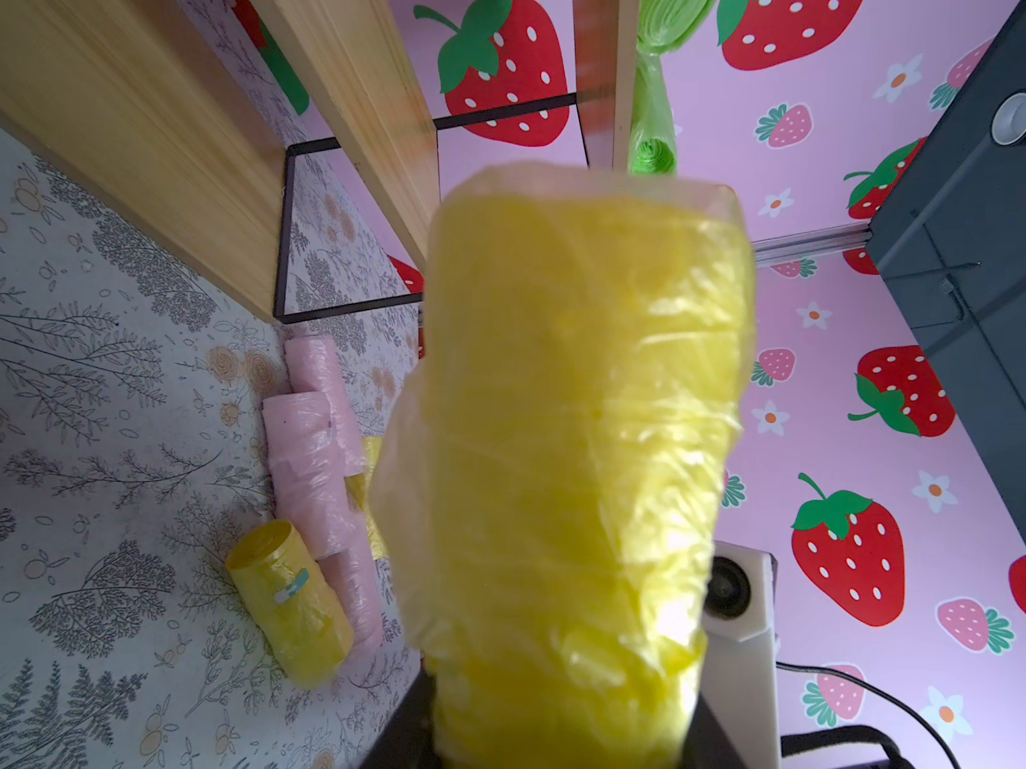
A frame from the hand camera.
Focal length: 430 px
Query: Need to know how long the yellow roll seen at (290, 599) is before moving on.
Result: Somewhere around 5.1 in.
